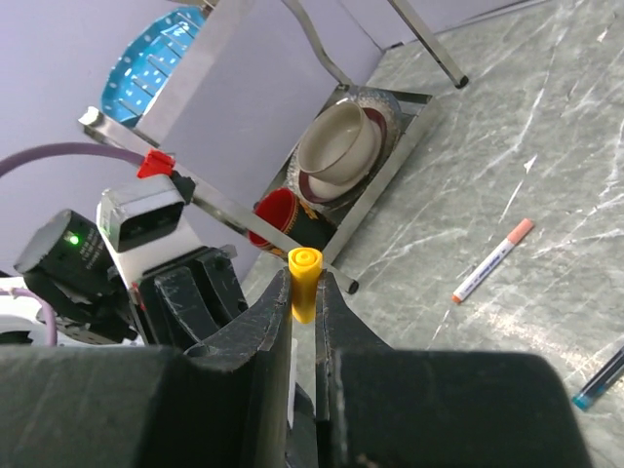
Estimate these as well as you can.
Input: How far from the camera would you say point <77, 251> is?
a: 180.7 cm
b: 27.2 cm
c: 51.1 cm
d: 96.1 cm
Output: b: 27.2 cm
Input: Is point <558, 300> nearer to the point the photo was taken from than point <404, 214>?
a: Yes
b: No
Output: a: Yes
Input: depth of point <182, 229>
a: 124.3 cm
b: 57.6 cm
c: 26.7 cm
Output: c: 26.7 cm
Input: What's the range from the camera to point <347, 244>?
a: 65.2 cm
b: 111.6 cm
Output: a: 65.2 cm
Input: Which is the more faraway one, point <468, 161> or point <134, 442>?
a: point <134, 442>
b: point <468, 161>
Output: b: point <468, 161>
